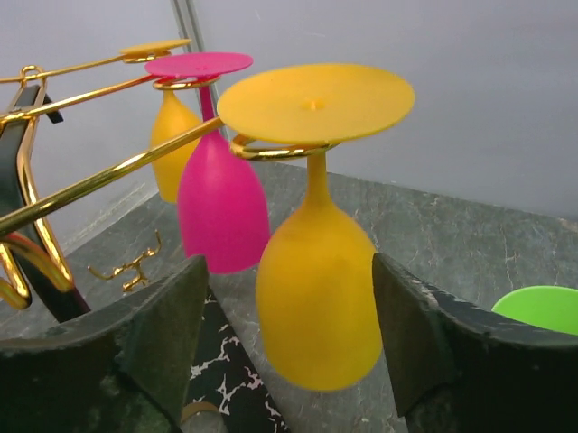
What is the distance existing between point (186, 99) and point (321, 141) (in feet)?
2.241

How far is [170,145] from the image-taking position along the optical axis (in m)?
0.128

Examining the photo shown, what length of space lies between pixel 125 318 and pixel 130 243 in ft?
1.702

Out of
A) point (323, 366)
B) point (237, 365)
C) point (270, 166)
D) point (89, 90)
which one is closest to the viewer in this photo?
point (323, 366)

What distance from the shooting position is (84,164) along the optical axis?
1.821 feet

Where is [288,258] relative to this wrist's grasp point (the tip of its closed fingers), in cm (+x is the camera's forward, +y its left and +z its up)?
(2.2, 0.1, -0.1)

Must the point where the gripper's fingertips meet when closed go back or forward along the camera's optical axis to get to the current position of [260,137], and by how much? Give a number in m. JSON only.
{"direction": "back", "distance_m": 0.038}

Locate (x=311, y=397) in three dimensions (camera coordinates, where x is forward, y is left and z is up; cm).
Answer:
(32.9, -1.5, -17.0)

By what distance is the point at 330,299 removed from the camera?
169 mm

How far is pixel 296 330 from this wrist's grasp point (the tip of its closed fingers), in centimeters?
5.0

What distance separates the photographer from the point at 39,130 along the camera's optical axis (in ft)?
1.604

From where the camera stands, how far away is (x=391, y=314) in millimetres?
120

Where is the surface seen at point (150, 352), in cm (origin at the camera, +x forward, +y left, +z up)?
(9.0, 3.7, -3.5)

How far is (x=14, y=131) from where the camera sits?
17.6cm

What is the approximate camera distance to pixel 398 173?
2.059ft

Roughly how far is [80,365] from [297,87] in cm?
12.4

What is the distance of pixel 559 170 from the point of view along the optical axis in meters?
0.491

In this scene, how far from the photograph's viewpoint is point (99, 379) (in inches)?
2.62

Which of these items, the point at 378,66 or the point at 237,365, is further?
the point at 378,66

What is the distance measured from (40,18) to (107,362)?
0.576m

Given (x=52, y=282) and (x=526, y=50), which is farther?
(x=526, y=50)

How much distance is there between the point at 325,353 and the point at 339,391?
17.7cm

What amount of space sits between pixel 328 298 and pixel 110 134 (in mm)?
555

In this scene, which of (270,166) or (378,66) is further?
(270,166)

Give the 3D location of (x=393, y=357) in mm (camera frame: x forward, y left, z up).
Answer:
(119, -33, -48)

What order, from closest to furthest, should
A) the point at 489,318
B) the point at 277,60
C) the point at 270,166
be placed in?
the point at 489,318 → the point at 277,60 → the point at 270,166

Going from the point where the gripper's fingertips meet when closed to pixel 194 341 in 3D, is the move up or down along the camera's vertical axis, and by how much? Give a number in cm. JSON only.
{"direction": "down", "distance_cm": 2.7}
